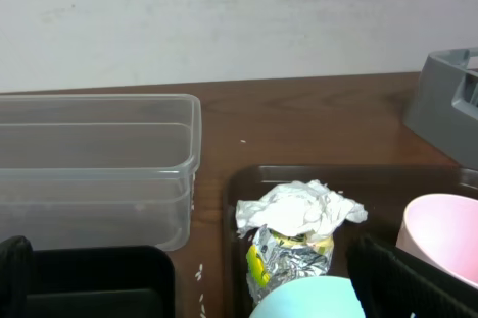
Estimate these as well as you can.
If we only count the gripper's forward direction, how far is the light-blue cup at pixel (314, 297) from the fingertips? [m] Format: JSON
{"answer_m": 0.07}
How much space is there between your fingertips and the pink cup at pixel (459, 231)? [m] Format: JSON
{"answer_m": 0.23}
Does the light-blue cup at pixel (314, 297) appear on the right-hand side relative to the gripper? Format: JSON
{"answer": true}
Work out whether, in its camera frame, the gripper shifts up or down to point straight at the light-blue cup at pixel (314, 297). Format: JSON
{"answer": "down"}
